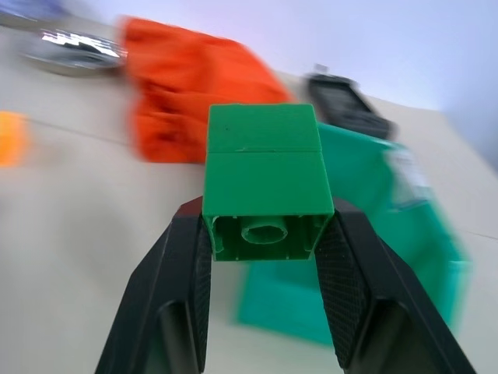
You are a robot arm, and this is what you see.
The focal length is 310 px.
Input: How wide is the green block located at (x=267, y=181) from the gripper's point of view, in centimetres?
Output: 3.3 cm
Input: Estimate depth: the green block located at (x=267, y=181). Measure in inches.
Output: 3.2 in
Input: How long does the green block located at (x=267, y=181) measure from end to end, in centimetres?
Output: 4.9 cm
